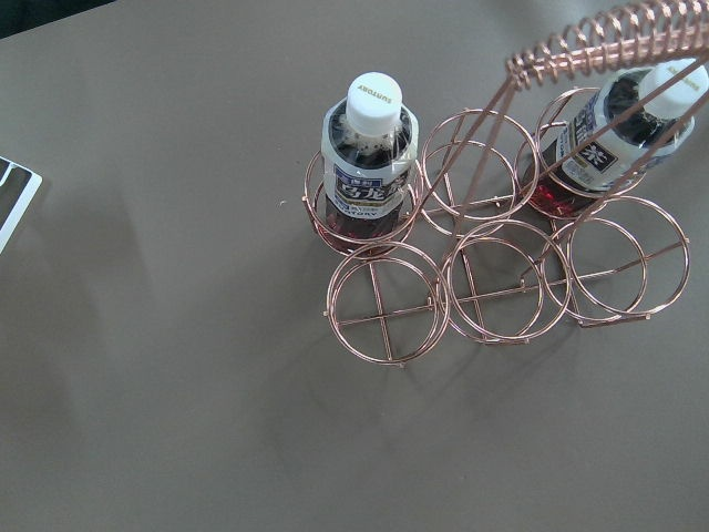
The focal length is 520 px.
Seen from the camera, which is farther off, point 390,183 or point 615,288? point 615,288
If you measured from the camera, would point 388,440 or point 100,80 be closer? point 388,440
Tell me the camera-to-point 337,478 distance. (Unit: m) approximately 0.443 m
